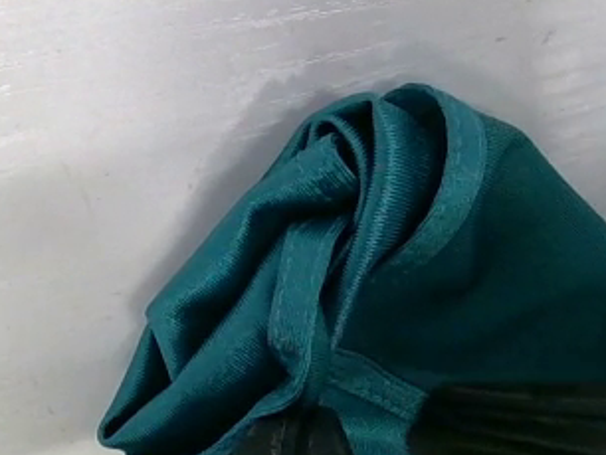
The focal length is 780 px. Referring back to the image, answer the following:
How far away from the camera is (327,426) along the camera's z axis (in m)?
0.124

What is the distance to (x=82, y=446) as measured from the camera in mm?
154

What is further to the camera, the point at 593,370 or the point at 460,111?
the point at 593,370

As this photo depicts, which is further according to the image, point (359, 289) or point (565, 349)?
point (565, 349)

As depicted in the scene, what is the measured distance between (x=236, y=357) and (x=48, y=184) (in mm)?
43

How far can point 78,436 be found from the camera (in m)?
0.153

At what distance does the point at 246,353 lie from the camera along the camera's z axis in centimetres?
13.3

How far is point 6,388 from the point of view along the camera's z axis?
146mm

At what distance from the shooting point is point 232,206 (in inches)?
5.69

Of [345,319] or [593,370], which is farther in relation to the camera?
[593,370]

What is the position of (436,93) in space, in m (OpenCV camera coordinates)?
(0.023, -0.022, 0.135)

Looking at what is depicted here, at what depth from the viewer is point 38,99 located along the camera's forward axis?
5.08 inches

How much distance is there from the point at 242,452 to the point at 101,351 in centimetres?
4.8

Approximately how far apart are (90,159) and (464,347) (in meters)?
0.080

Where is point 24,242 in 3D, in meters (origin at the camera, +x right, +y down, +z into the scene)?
(-0.048, 0.003, 0.137)

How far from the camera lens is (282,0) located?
0.441 feet

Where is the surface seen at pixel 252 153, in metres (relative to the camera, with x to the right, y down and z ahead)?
(-0.009, -0.013, 0.142)

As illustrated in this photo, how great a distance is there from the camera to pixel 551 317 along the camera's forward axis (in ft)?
0.519

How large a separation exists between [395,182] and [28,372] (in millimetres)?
77
